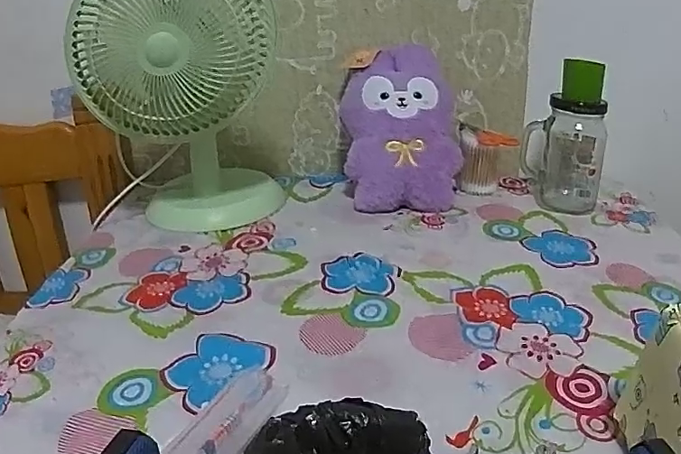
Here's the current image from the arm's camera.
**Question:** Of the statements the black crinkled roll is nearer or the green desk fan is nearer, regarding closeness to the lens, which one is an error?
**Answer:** The green desk fan is nearer

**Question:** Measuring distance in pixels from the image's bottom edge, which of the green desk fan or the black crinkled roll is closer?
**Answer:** The black crinkled roll

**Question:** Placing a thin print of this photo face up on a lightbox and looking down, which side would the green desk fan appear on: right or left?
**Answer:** Left

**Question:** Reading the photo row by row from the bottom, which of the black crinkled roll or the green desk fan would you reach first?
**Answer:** The black crinkled roll

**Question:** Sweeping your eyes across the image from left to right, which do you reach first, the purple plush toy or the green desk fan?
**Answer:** The green desk fan

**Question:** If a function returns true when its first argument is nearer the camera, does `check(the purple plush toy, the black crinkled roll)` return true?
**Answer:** No

